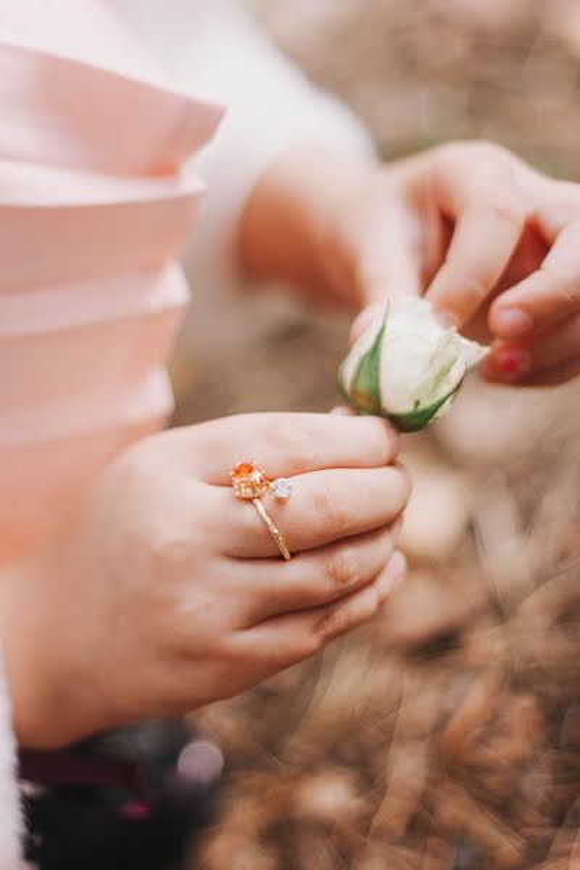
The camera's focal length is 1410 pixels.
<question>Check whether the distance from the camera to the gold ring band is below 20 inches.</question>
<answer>yes</answer>
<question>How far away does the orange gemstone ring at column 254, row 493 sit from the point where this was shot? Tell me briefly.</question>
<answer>It's about 9 inches away.</answer>
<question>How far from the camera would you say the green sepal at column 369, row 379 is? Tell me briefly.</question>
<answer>Looks like 9 inches.</answer>
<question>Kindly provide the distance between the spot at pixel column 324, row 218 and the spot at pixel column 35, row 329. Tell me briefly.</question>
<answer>Looks like 4 inches.</answer>
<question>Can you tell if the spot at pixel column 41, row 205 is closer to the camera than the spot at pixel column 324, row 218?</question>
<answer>yes</answer>
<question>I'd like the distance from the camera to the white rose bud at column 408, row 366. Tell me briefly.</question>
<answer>Around 9 inches.</answer>
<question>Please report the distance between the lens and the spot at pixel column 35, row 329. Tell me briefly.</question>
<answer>About 10 inches.</answer>
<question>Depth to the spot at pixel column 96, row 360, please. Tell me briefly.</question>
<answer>11 inches or so.</answer>
